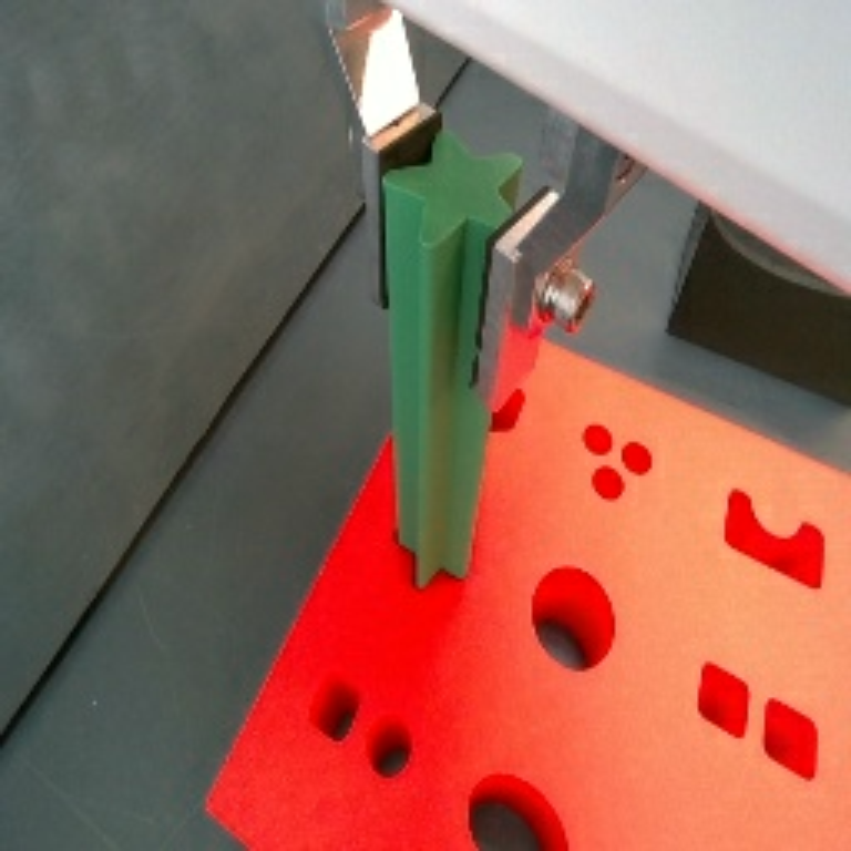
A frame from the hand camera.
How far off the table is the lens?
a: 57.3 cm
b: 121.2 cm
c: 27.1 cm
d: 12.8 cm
c: 27.1 cm
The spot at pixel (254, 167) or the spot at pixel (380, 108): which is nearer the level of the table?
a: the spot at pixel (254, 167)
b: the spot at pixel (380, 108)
a: the spot at pixel (254, 167)
